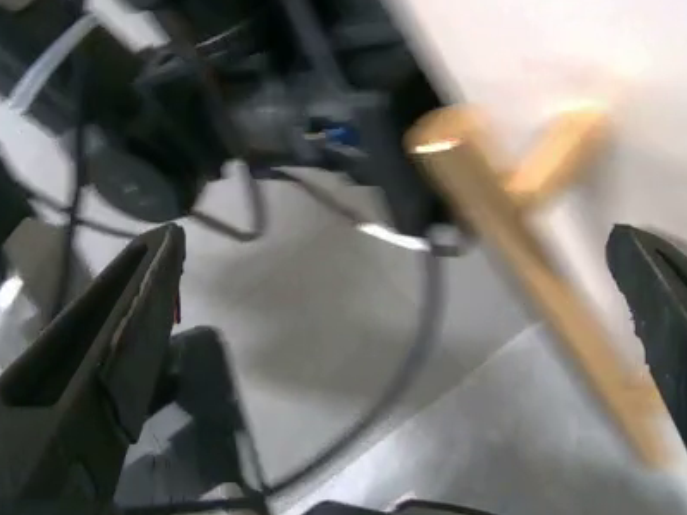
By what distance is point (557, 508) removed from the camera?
686 mm

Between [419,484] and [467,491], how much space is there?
0.260ft

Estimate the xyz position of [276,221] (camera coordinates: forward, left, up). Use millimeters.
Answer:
(677, 81, 44)

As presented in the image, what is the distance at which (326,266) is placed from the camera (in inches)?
28.48

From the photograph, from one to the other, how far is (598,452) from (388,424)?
315 millimetres

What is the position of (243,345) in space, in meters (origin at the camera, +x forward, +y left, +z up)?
(0.750, 0.132, -0.115)

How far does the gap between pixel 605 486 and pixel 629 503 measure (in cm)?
3.2

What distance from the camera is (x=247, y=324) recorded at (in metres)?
0.736

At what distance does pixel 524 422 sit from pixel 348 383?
0.829 feet

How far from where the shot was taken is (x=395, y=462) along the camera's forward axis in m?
0.875

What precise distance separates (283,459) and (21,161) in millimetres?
549

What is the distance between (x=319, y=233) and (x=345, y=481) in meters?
0.448

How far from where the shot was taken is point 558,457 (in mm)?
723

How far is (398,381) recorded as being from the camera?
2.785 feet

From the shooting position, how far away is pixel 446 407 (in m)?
0.870

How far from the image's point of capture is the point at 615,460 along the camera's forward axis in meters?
0.685

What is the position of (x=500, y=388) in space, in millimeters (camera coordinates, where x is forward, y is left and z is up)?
(834, -232, -193)

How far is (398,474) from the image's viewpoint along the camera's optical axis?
0.856m
